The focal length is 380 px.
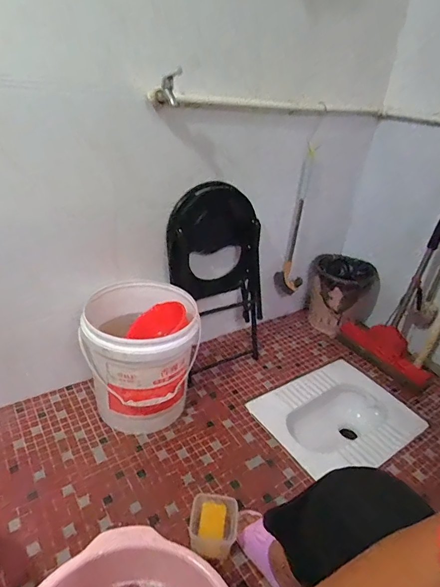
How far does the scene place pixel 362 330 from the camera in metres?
1.453

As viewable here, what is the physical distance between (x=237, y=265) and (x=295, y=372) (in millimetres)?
457

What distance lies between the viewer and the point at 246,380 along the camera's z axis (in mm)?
1346

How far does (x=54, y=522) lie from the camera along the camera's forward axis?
0.875m

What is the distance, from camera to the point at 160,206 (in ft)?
3.691

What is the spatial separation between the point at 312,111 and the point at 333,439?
1101 mm

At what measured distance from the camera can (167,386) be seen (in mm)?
1050

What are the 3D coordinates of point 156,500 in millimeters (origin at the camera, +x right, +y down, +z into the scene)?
(-155, 508, 941)

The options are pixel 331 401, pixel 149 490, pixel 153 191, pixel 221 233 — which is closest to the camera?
pixel 149 490

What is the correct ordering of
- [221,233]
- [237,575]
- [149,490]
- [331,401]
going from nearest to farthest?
1. [237,575]
2. [149,490]
3. [221,233]
4. [331,401]

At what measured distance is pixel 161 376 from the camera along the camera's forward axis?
3.374ft

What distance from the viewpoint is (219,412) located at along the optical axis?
121.4 centimetres

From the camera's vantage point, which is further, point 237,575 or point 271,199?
point 271,199

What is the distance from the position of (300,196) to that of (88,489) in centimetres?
111.1

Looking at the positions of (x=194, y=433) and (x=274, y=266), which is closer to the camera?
(x=194, y=433)

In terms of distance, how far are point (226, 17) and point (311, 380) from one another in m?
1.134

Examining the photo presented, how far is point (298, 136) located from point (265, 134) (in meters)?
0.104

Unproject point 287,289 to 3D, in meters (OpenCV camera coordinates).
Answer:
(0.273, -0.015, 1.551)

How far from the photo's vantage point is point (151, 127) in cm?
100.4

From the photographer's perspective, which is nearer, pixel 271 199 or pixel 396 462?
pixel 396 462

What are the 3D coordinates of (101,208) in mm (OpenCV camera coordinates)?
(-333, -237, 1073)

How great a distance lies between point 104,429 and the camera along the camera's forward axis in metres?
1.111

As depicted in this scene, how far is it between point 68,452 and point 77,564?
17.41 inches
